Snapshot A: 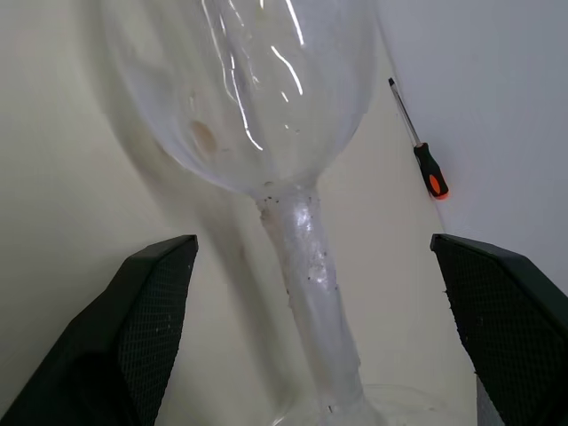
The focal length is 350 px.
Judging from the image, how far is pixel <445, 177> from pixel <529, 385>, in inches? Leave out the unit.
20.5

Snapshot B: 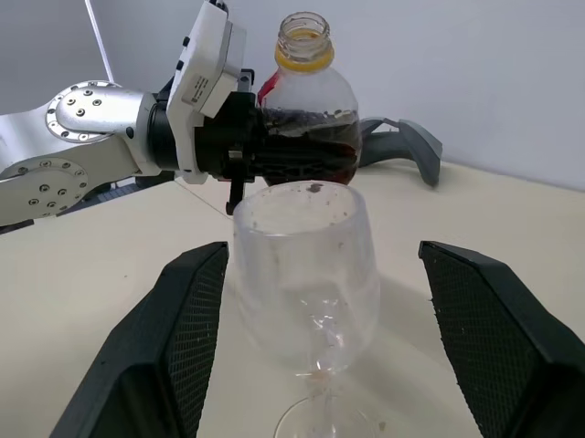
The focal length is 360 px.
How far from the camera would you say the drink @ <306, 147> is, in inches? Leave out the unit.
9.0

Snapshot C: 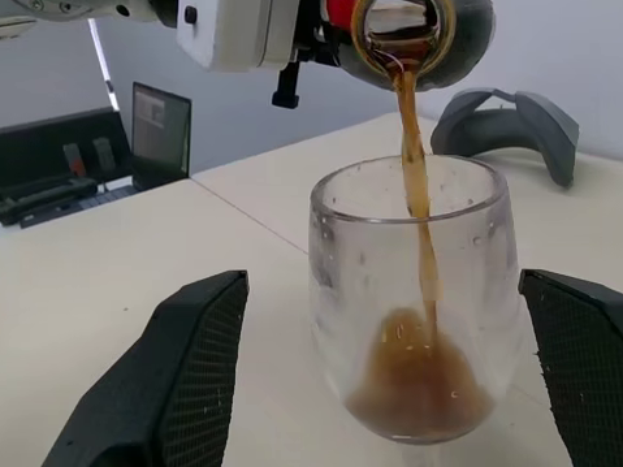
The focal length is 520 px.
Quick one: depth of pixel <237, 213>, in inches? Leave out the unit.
23.5

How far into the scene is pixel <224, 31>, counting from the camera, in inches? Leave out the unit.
7.0

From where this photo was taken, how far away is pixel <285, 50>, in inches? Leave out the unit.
7.4

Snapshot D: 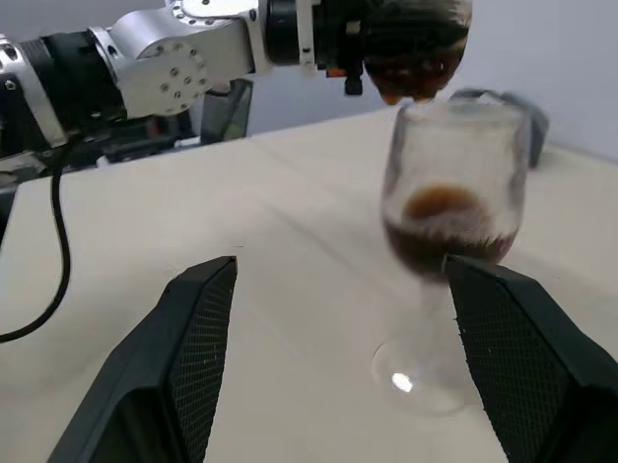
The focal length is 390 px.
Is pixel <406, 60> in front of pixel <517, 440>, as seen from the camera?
nope

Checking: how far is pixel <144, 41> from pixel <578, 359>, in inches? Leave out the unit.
10.2

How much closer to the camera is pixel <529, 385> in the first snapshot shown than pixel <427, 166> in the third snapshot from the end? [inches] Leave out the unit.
18.7

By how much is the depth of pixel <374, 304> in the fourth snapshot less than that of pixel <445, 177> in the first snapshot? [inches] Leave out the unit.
8.1

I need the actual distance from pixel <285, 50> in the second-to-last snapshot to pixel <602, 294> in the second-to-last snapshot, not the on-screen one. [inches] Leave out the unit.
5.7

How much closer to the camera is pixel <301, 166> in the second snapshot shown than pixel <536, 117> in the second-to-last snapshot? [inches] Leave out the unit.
11.6

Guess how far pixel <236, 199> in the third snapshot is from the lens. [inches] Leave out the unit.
25.0

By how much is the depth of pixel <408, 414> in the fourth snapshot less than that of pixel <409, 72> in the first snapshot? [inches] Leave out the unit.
9.8

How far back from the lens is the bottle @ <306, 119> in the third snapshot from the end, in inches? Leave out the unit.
8.8

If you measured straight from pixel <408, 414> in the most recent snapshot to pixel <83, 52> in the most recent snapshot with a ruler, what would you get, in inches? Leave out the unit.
11.5

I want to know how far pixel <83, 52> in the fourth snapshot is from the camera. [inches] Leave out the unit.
8.8

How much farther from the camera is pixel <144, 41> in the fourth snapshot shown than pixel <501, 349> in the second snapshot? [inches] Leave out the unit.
6.5

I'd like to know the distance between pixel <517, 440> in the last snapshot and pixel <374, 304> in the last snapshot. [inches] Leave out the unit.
10.1

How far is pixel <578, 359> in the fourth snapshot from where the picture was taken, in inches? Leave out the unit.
2.4

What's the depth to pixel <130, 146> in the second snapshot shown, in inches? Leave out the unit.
9.5

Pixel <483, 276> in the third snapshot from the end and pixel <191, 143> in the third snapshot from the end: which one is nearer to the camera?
pixel <483, 276> in the third snapshot from the end

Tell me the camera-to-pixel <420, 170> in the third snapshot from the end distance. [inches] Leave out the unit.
21.7

